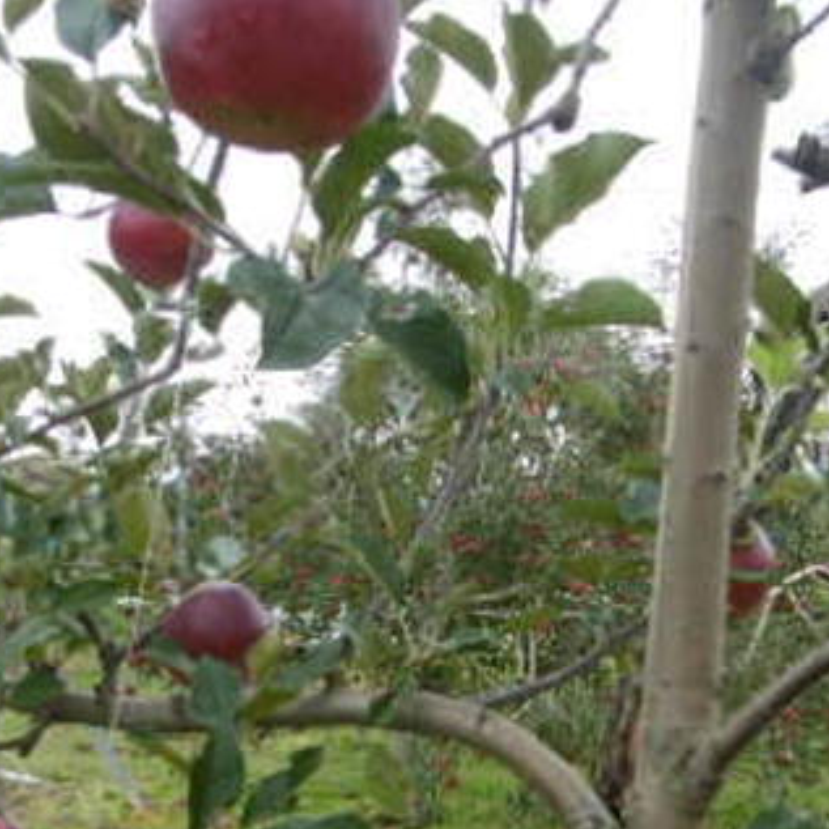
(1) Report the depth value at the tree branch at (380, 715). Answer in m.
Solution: 1.177 m.
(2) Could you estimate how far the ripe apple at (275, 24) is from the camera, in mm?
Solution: 894 mm.
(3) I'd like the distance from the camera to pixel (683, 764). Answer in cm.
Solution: 118.9 cm.
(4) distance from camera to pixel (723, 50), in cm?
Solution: 116.7 cm.
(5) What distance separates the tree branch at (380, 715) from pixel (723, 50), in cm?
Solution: 32.5 cm.
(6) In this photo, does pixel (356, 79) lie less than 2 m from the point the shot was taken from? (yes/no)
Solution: Yes.
